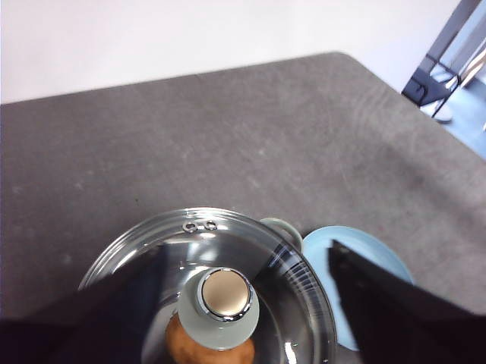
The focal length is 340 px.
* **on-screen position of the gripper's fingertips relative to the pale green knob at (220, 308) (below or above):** above
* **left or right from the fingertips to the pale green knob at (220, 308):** left
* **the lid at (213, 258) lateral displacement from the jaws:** left by 4.2 cm
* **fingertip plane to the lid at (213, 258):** 23.0 cm
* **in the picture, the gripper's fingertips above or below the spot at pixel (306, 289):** above
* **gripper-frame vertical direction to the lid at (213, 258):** down
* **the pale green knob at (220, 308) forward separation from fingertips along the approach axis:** 10.3 cm
